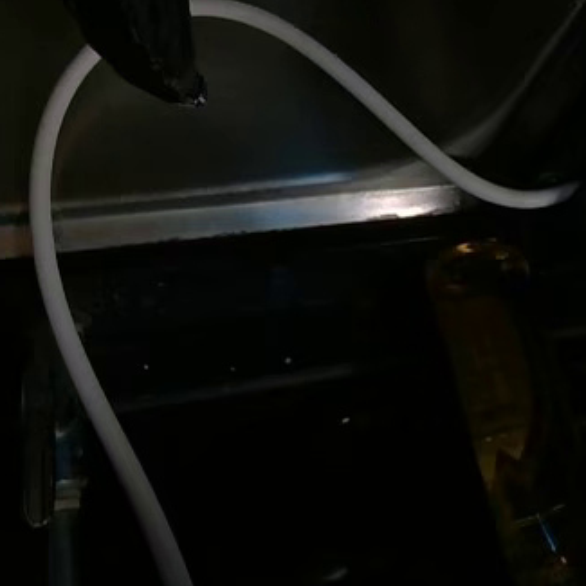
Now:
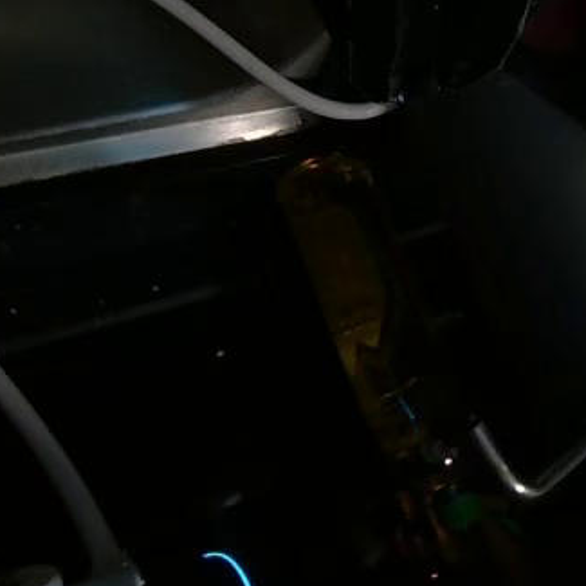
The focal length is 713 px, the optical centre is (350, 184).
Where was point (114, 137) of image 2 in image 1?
[265, 203]
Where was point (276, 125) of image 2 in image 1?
[432, 203]
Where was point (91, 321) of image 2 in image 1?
[220, 389]
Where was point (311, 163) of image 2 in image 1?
[464, 247]
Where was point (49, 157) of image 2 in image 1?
[199, 219]
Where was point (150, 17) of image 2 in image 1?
[314, 82]
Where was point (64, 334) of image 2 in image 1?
[192, 399]
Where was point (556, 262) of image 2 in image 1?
out of view
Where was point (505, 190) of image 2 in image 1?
out of view
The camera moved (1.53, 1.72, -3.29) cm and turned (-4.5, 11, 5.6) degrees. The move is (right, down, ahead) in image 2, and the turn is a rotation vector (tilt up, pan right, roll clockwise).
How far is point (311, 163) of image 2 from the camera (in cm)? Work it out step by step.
Match in image 1: (464, 247)
Lens distortion: small
With the camera's turn undone = (464, 247) rotated by (4.5, -11, -5.6) degrees = (329, 186)
Disparity in y = 186 - 163 = 23 px
Pixels from centre = 186 - 184 = 2 px
Depth = (focal length · move down - pixels from centre · move ahead) / disparity = (713 · 1.72 - 2 · (-3.29)) / 23 = (1226.36 - (-6.58)) / 23 = 1232.94 / 23 = 53.6 cm
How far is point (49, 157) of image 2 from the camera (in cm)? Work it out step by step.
Match in image 1: (199, 219)
Lens distortion: small
With the camera's turn undone = (199, 219) rotated by (4.5, -11, -5.6) degrees = (50, 186)
Disparity in y = 186 - 157 = 29 px
Pixels from centre = 186 - 184 = 2 px
Depth = (focal length · move down - pixels from centre · move ahead) / disparity = (713 · 1.72 - 2 · (-3.29)) / 29 = (1226.36 - (-6.58)) / 29 = 1232.94 / 29 = 42.5 cm
